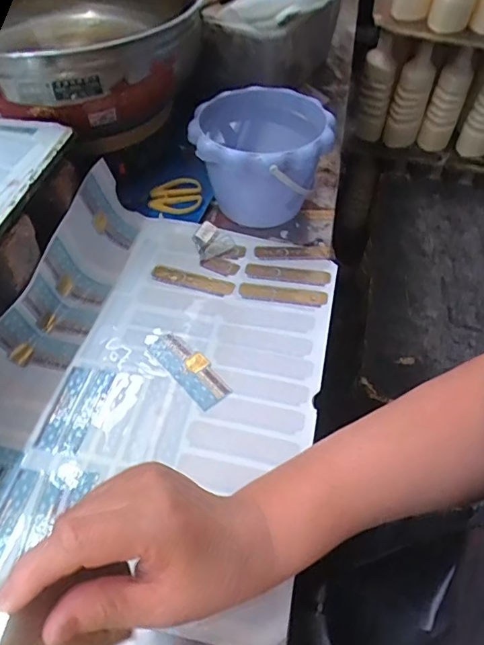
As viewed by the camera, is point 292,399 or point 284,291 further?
point 284,291

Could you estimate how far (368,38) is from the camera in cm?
104.1

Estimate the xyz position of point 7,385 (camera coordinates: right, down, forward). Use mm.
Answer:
(-210, 56, 446)

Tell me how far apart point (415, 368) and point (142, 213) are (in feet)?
1.577

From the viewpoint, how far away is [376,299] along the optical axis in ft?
2.740

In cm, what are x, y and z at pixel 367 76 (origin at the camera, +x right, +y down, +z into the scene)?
(28.3, -55.7, 112.3)

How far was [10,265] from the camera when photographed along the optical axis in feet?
1.397

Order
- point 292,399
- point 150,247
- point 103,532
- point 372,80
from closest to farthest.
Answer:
point 103,532 < point 292,399 < point 150,247 < point 372,80

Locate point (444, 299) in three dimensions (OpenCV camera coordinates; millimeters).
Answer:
(360, -41, 885)

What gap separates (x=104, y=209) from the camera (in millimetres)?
538

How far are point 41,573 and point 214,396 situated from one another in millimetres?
241

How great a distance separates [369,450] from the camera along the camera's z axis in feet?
1.070

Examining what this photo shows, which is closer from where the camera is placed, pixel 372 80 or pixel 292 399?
pixel 292 399

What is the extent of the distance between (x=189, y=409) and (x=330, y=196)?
1.118 feet

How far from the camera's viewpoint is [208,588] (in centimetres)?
25.6

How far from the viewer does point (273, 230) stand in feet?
1.914

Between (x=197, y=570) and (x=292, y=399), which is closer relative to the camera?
(x=197, y=570)

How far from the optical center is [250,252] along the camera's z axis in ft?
1.829

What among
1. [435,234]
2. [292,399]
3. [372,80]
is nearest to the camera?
[292,399]

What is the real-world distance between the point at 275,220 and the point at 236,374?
20.5cm

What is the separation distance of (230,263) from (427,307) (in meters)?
0.466

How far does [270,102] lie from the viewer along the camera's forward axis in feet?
1.887

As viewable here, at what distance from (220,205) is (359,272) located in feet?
2.385
